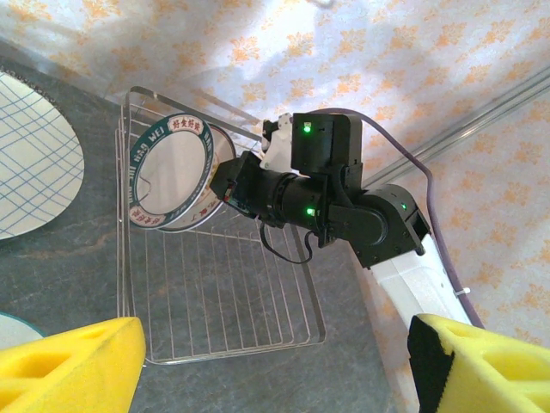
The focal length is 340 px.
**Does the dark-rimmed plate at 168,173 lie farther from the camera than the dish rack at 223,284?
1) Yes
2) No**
2)

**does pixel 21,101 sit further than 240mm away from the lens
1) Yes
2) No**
1)

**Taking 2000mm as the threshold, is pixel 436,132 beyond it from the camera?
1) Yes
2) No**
2)

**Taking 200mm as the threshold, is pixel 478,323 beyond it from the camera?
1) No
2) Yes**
2)

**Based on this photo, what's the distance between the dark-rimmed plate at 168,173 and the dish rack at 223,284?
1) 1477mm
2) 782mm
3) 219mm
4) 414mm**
3)

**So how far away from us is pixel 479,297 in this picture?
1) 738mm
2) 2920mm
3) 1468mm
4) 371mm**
1)

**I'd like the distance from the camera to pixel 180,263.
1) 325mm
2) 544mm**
2)

